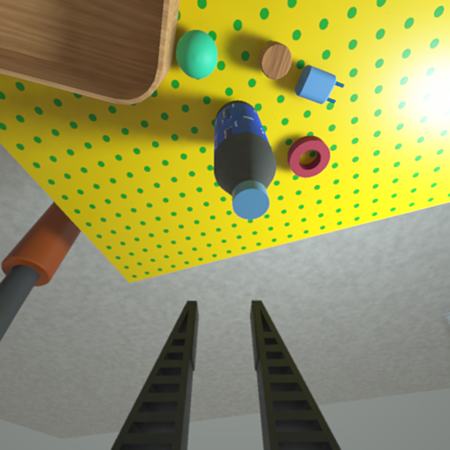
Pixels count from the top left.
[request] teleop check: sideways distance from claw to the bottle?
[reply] That's 1.7 cm to the right.
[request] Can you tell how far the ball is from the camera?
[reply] 27.0 cm.
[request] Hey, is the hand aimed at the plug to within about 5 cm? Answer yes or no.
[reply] No
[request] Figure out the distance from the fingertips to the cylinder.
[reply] roughly 28.0 cm
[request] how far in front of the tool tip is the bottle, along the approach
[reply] About 13.7 cm.
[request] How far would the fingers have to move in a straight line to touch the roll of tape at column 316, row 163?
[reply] roughly 32.1 cm
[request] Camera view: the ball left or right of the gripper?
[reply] For the ball, it's left.
